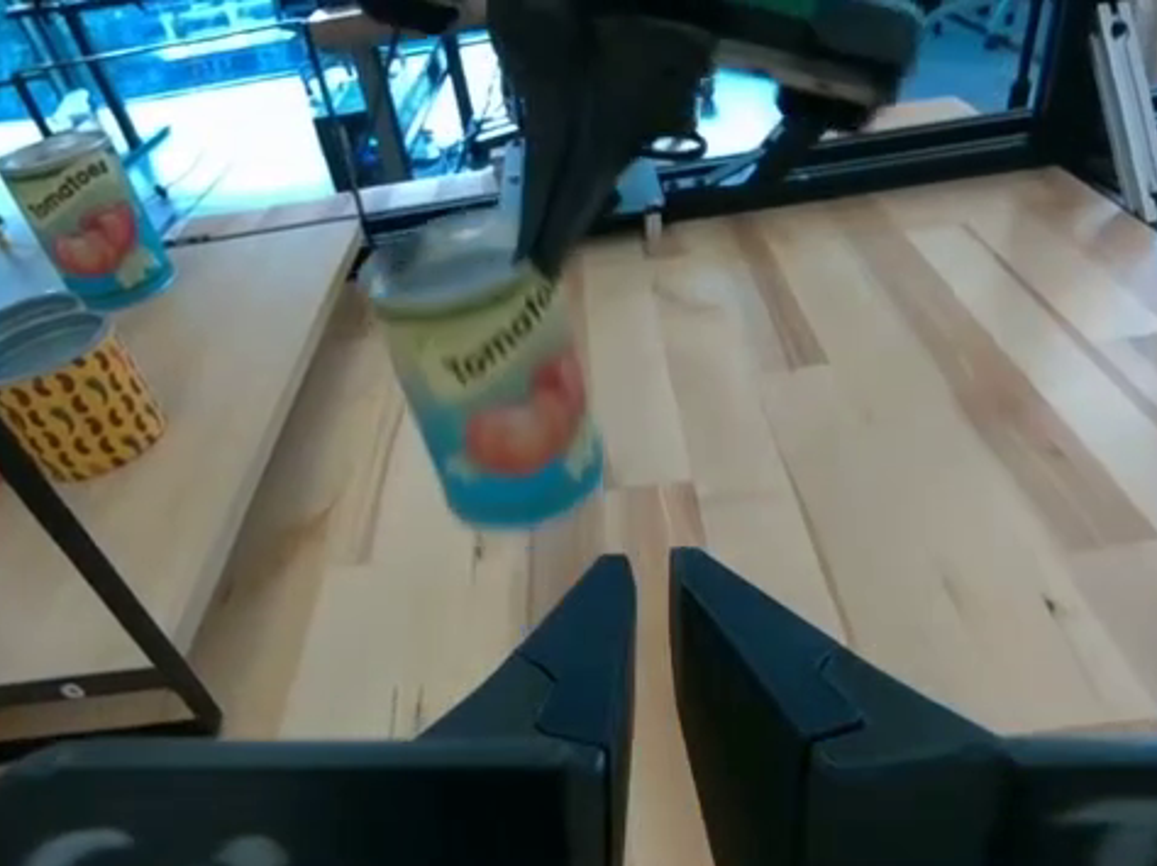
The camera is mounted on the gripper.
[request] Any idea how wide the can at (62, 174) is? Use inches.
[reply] 2.5 inches
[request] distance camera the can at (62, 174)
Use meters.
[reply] 0.474 meters
